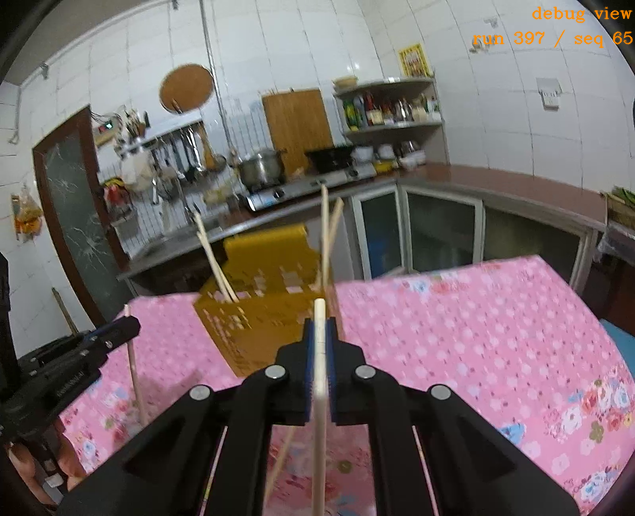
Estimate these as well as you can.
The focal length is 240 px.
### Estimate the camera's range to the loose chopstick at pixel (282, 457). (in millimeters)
185

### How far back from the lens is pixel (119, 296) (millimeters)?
1332

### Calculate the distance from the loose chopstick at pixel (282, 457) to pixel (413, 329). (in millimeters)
234

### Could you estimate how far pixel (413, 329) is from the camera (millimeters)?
312

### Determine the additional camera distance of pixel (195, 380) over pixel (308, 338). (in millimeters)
191

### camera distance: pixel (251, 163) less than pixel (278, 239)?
No

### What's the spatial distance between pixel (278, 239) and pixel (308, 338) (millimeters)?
193

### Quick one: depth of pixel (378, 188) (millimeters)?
1241

